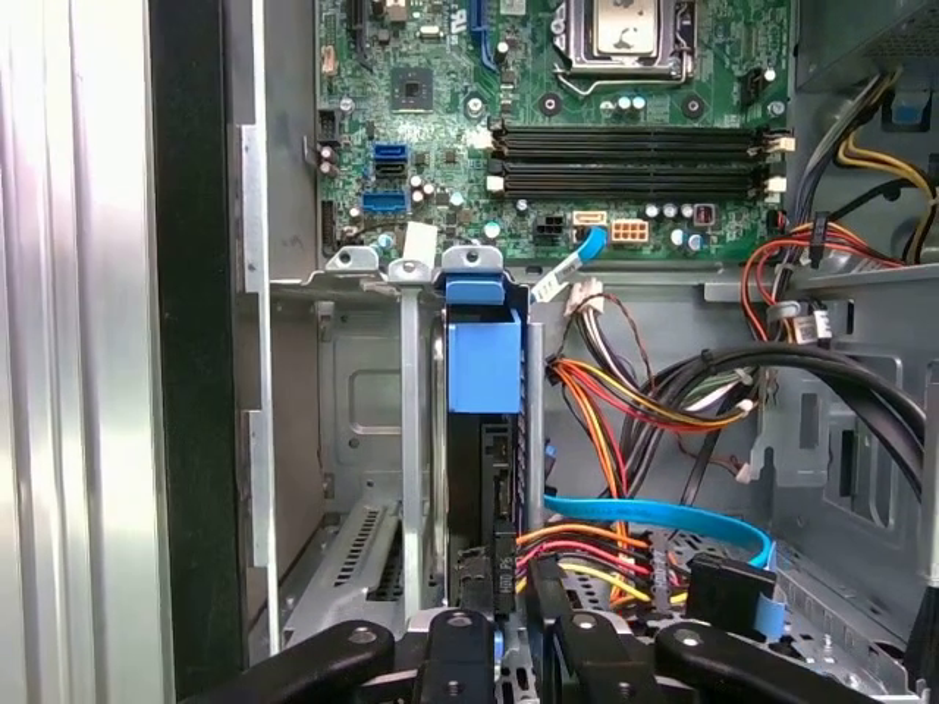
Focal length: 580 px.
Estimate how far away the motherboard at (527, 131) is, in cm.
29.4
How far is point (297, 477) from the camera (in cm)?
26.7
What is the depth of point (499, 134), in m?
0.29
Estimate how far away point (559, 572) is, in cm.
14.3
